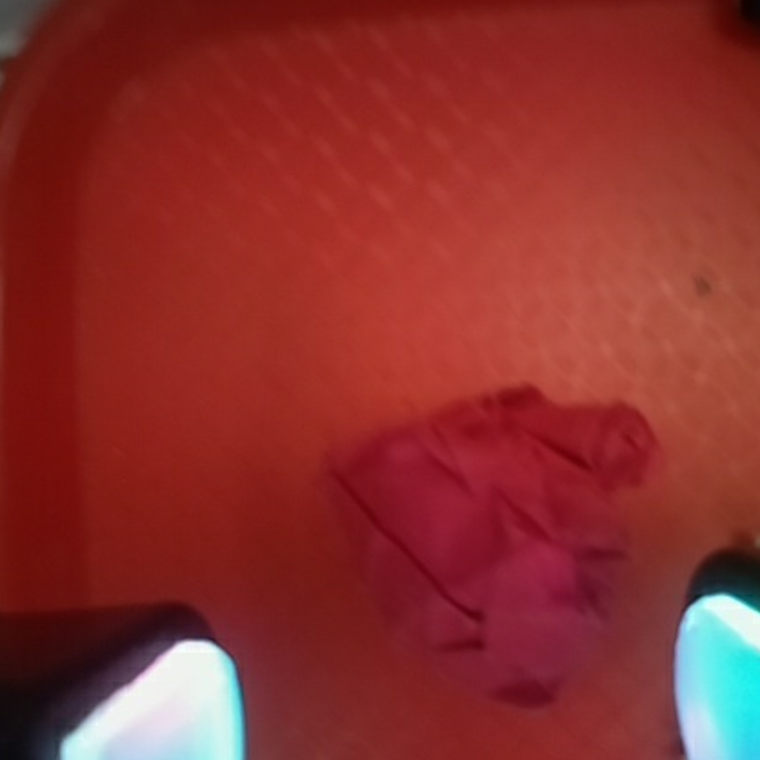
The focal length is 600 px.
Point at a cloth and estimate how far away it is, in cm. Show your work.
Position in the image: (477, 510)
Edge pixels: (331, 479), (617, 569)
Span in the image = √((617 − 331)² + (569 − 479)²) = 300 px
True span ≈ 6.2 cm
Distance from the camera = focal length × true span / span in the image = 600 × 6.2 / 300 = 12.4 cm
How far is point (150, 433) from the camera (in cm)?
13.1
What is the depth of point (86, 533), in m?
0.132
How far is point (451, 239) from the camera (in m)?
0.124
